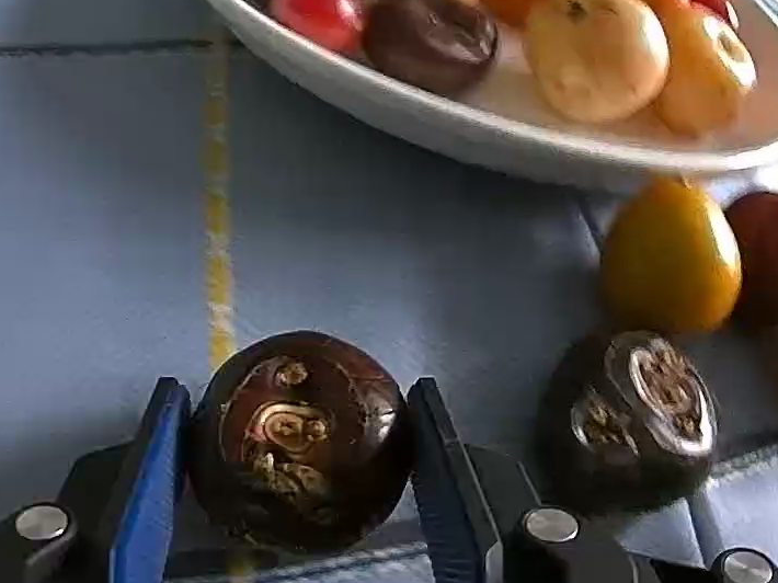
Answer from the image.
How far should the jaws open to grab the dark round fruit @ (298, 450) in inches?
=> 1.5
Find the distance between the dark round fruit @ (298, 450) and the dark brown fruit @ (627, 416). Measure in inches.
=> 2.7
From the camera, how far is the dark round fruit @ (298, 450) in inches?
=> 4.1
